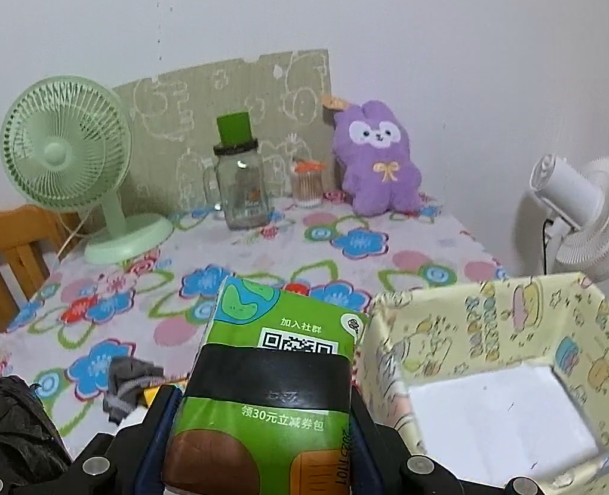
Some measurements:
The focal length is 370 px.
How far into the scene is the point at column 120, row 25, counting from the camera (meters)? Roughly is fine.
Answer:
approximately 0.54 meters
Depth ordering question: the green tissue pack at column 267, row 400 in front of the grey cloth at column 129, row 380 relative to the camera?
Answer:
yes
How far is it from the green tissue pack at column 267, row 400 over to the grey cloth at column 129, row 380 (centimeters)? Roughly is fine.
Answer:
approximately 22 centimeters
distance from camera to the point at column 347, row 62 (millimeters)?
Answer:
approximately 627 millimeters
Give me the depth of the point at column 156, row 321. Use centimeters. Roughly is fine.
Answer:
approximately 40 centimeters
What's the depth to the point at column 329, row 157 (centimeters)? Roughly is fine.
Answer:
approximately 71 centimeters
